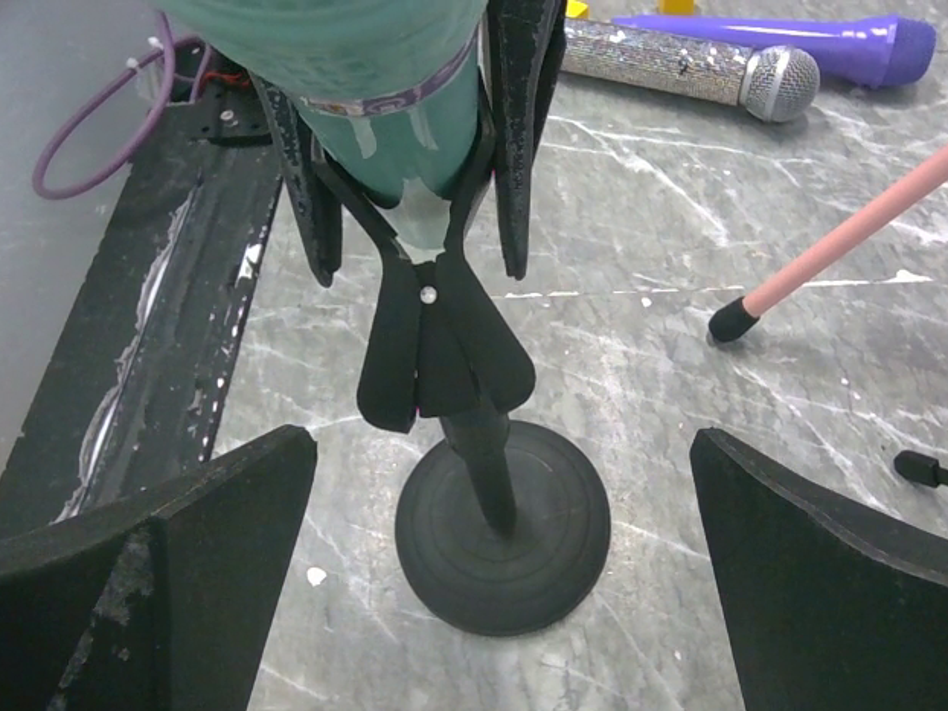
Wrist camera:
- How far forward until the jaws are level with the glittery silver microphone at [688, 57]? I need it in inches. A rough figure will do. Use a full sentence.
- Measured along the approach axis, the fingertips are short of the glittery silver microphone at [688, 57] by 15 inches.
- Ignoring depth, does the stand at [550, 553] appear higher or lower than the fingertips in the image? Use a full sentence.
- In the image, the stand at [550, 553] appears lower than the fingertips.
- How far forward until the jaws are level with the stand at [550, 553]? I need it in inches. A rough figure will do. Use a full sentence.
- Measured along the approach axis, the fingertips are short of the stand at [550, 553] by 2 inches.
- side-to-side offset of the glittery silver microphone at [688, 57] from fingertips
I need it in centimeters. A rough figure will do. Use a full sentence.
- The lateral offset of the glittery silver microphone at [688, 57] from the gripper fingertips is 12 centimeters right.
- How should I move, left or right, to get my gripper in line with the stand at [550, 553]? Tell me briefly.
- The stand at [550, 553] lies to the gripper's right.
